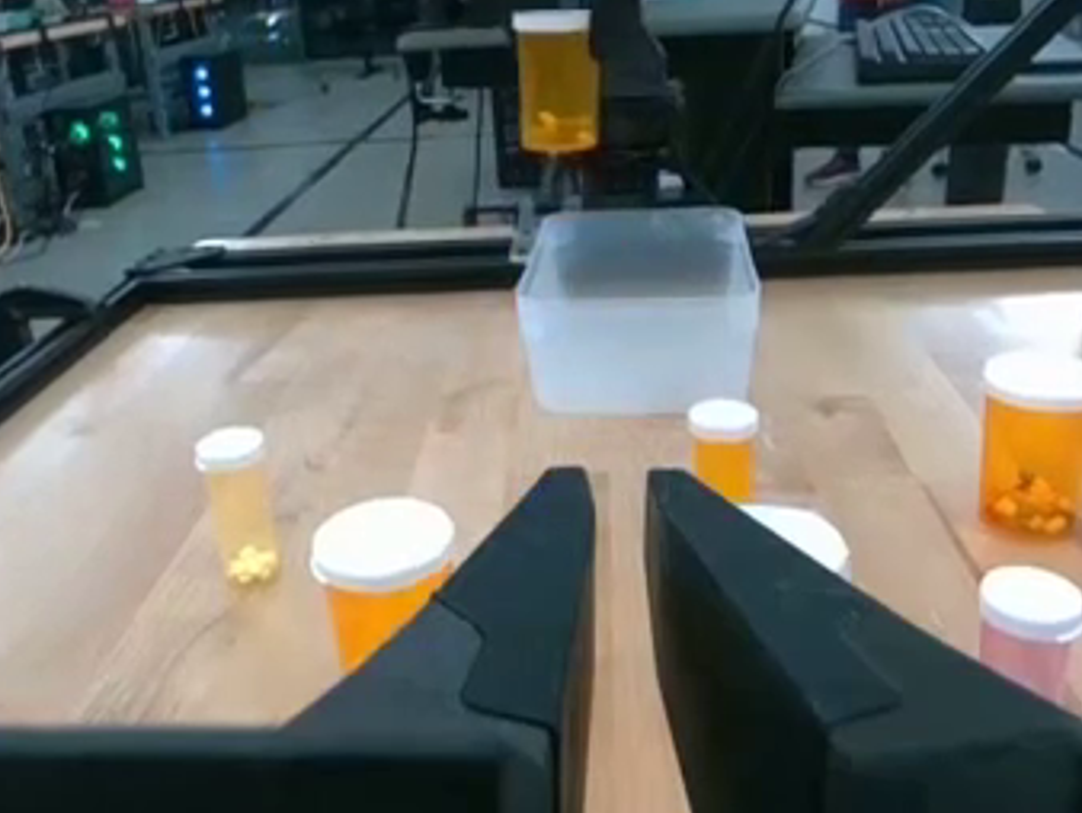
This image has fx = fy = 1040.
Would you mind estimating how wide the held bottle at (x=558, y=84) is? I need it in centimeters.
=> Something like 4.2 centimeters.
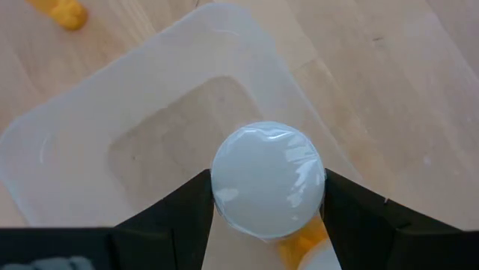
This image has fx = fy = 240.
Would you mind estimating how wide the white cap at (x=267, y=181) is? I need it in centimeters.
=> Something like 4.2 centimeters.
